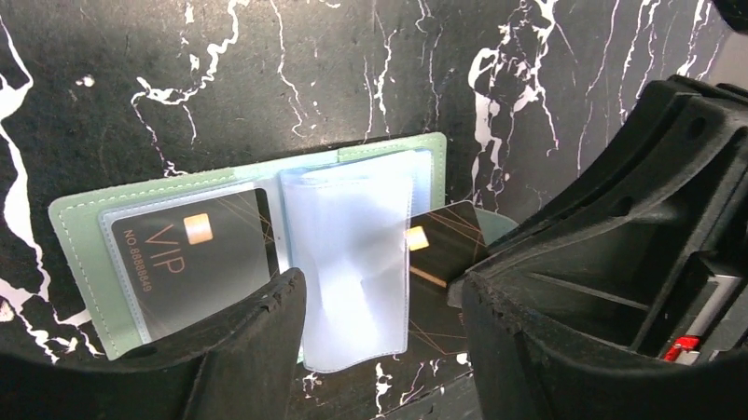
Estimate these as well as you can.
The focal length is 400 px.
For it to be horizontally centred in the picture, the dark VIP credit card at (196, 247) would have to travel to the right.
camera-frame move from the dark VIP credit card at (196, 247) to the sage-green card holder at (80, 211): 2.8 cm left, 1.3 cm up and 2.4 cm back
